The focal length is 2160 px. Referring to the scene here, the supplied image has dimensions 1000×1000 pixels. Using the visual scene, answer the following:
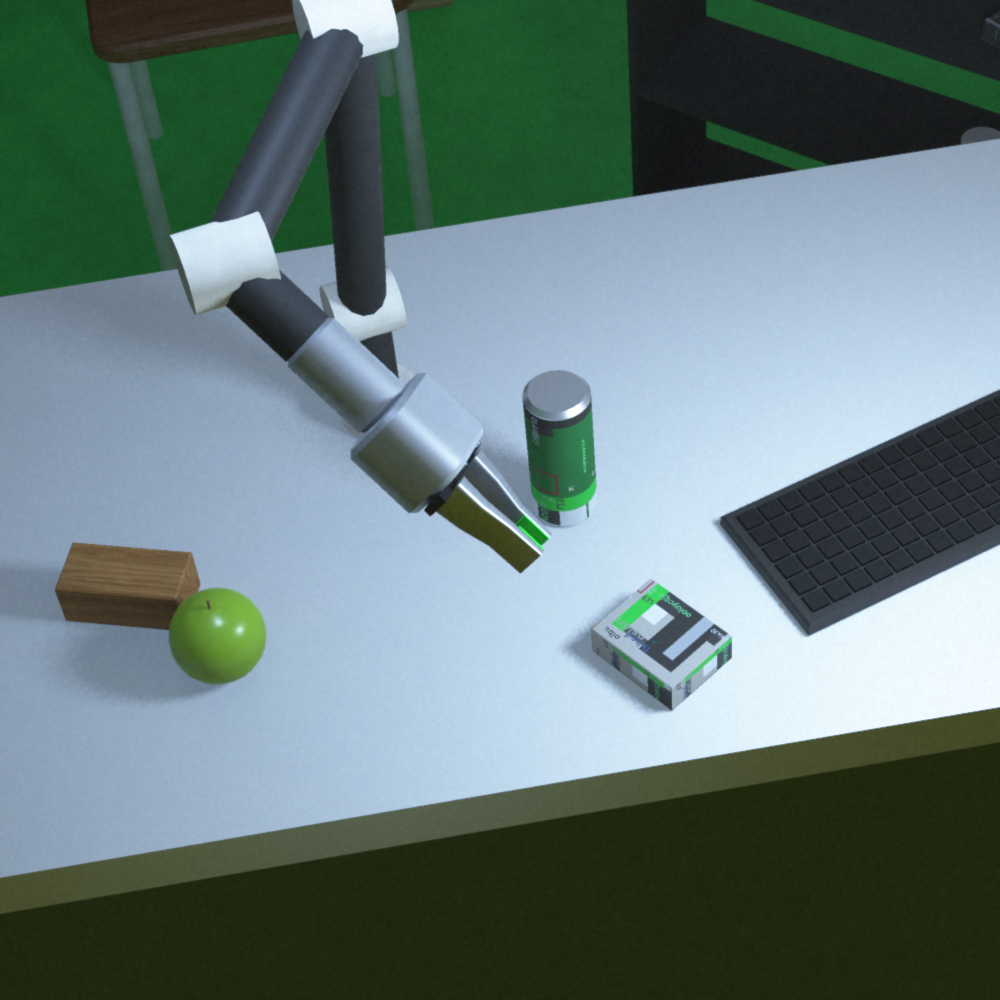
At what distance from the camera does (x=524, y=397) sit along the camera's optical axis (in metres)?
1.662

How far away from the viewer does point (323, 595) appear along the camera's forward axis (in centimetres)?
171.8

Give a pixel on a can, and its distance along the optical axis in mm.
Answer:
(560, 447), 1670 mm

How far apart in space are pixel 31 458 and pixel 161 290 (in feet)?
0.721

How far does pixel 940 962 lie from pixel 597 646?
0.503 m

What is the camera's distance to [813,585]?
5.470ft

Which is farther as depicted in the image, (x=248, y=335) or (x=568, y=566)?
(x=248, y=335)

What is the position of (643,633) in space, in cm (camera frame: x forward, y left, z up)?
(163.3, -10.9, -10.1)

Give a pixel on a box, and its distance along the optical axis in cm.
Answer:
(661, 644), 162.5 cm

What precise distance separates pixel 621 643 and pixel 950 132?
127.8 cm

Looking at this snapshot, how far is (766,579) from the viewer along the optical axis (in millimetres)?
1688

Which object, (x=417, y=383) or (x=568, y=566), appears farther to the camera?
(x=568, y=566)

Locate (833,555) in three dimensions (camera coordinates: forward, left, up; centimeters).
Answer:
(168.6, -26.0, -4.3)

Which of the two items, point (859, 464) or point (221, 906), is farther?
point (859, 464)

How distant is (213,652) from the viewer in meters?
1.619

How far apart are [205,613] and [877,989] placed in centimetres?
62.9

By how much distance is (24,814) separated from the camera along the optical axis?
63.05 inches

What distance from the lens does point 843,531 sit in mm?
1704

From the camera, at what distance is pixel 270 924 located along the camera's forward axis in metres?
1.063
